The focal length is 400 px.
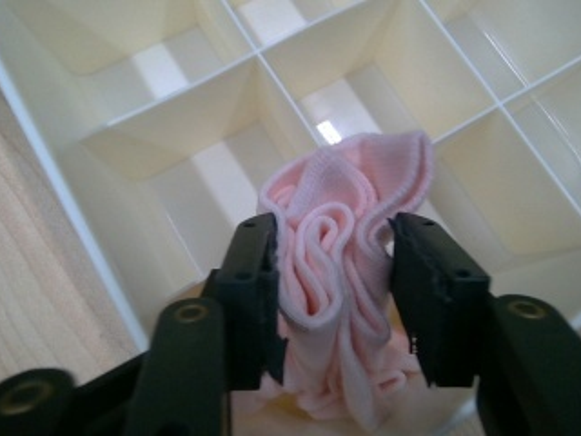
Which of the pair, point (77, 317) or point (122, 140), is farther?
point (77, 317)

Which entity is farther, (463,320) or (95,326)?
(95,326)

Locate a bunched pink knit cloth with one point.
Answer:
(342, 264)

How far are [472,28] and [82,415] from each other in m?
0.222

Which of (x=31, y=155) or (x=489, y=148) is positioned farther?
(x=31, y=155)

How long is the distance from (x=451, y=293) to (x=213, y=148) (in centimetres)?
13.0

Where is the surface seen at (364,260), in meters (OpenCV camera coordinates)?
(0.017, 0.010, 0.093)

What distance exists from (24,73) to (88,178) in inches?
1.34

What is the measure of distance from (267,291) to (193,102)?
0.292 feet

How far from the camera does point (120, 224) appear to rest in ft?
0.384

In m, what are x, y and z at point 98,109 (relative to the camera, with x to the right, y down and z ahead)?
(-0.085, -0.048, 0.177)

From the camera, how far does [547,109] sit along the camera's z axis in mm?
184

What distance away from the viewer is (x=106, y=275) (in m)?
0.086

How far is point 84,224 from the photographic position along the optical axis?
8.8 centimetres

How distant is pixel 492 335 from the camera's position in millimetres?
66

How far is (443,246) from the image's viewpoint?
0.265ft

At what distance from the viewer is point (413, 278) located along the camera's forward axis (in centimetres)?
8.3

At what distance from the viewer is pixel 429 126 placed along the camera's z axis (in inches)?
7.02
